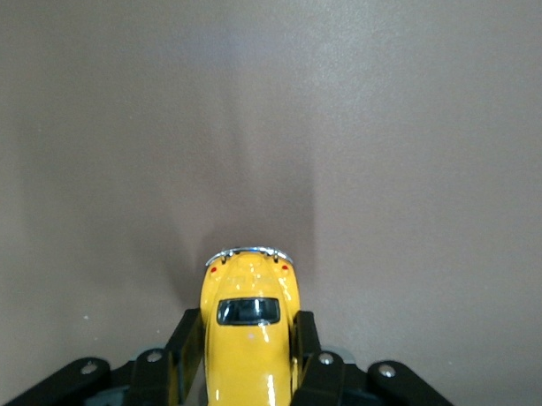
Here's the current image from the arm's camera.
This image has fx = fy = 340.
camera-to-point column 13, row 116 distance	16.0 centimetres
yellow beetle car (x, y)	column 250, row 333
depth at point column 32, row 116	16.0 centimetres
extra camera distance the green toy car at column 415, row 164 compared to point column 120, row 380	green toy car not found
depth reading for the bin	not in the image
